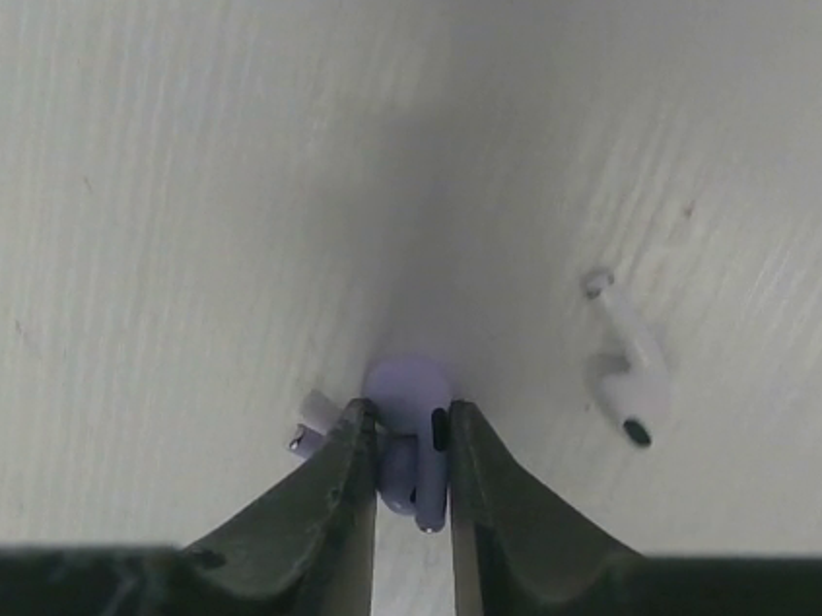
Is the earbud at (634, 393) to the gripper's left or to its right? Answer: right
